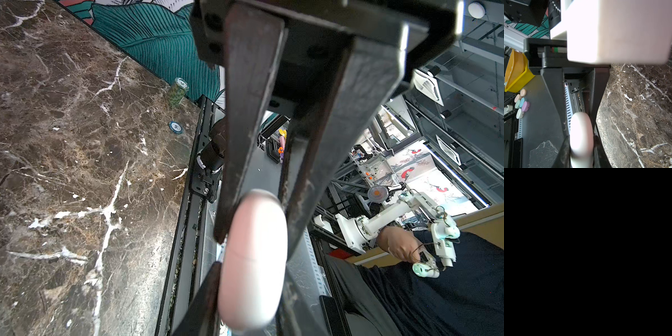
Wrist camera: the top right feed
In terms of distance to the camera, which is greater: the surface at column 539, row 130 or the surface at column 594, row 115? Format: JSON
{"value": "surface at column 539, row 130"}
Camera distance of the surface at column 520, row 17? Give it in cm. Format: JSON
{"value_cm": 13.7}
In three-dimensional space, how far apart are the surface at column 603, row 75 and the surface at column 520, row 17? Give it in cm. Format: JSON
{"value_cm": 14.8}
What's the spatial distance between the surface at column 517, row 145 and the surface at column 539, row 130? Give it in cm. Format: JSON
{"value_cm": 18.8}
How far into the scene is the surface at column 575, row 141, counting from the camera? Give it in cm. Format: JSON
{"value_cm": 7.3}
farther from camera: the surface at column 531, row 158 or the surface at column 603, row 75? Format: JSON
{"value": "surface at column 531, row 158"}
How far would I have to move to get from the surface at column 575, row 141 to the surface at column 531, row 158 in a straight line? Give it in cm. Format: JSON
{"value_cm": 54.3}
